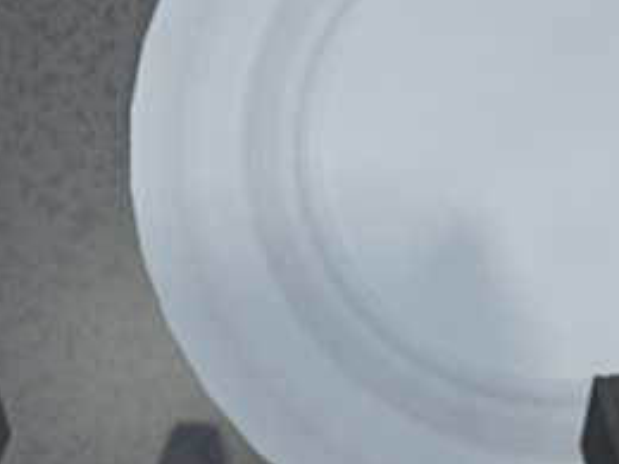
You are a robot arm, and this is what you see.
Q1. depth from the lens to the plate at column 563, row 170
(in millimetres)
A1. 196 millimeters

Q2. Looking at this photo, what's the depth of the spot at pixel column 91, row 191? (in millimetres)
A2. 211 millimeters

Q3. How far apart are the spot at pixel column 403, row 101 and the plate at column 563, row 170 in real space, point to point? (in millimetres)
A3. 37 millimeters

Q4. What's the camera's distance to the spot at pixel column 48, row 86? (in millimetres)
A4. 217 millimeters

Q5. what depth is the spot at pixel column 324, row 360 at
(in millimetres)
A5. 186 millimeters

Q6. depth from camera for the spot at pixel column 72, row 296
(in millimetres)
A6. 206 millimeters

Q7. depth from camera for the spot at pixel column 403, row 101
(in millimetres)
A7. 203 millimeters

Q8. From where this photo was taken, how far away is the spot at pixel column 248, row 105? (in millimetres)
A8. 200 millimeters

